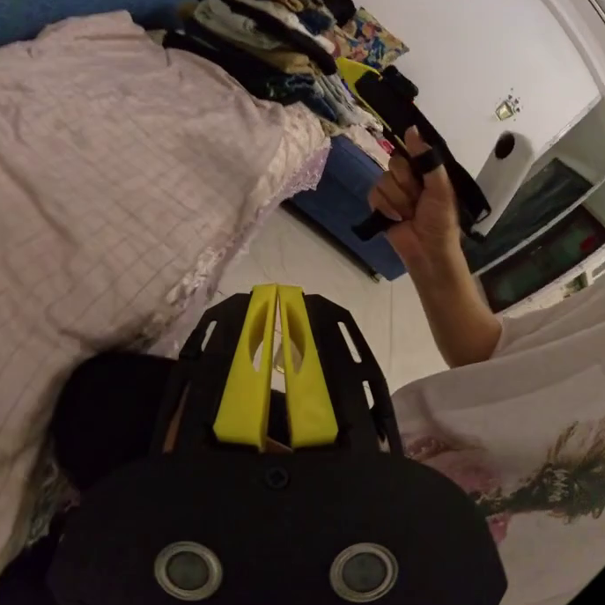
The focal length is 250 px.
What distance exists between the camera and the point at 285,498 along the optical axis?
0.045m

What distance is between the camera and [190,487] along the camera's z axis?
44 millimetres

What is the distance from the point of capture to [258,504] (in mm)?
44

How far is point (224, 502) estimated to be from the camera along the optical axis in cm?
4.3
